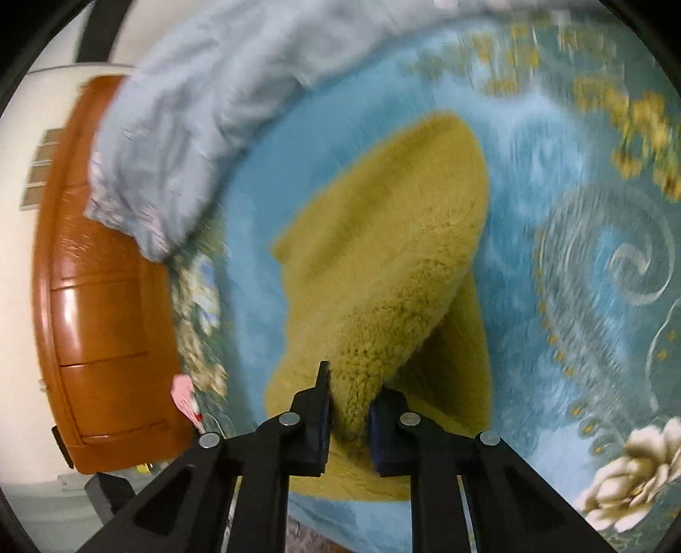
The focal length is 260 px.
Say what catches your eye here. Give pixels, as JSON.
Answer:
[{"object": "wooden cabinet", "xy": [98, 306]}, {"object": "sweater", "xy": [383, 255]}]

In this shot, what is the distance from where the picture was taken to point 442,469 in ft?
0.166

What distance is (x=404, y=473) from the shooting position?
0.061m

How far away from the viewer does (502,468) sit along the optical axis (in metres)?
0.047

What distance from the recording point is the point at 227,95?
289mm

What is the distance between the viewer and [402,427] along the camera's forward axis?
0.070 metres

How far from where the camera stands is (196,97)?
27.2cm

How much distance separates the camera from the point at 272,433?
0.220ft

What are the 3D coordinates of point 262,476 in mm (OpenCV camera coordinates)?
(-20, 43, 50)

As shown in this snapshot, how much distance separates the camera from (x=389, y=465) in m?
0.060
